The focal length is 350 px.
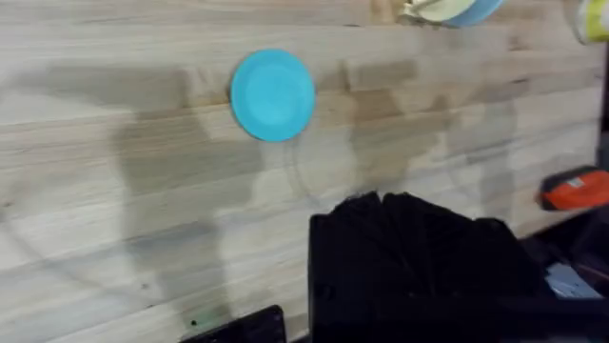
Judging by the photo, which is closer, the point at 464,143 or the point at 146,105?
the point at 146,105

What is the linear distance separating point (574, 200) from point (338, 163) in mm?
587

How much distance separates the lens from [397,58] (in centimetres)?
53.7

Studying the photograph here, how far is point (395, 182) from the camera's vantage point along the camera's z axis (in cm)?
57.4

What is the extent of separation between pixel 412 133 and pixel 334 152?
0.511 feet

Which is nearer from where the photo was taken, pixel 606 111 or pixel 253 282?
pixel 253 282

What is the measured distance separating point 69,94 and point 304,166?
285 millimetres

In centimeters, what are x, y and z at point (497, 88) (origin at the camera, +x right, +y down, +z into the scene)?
(37.1, -16.5, 65.7)

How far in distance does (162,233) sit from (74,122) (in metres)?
0.152

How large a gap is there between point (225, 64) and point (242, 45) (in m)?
0.032

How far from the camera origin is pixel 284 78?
0.451 m

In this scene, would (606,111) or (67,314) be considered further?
(606,111)

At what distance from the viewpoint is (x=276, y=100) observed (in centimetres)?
45.1

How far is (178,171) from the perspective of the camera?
41.1 cm

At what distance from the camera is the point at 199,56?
1.321 feet

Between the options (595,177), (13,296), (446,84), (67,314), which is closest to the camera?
(13,296)

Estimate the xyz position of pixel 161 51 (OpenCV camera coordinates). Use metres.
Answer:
(-0.155, -0.136, 0.383)

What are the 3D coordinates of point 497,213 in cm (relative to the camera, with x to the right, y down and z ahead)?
(40.7, 8.1, 72.1)

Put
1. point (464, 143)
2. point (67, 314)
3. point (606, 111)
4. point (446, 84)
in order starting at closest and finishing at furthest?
1. point (67, 314)
2. point (446, 84)
3. point (464, 143)
4. point (606, 111)

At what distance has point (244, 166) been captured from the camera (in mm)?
448

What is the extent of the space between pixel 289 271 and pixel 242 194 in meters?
0.139

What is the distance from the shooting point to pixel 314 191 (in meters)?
0.504

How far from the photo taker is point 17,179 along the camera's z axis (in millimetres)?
341
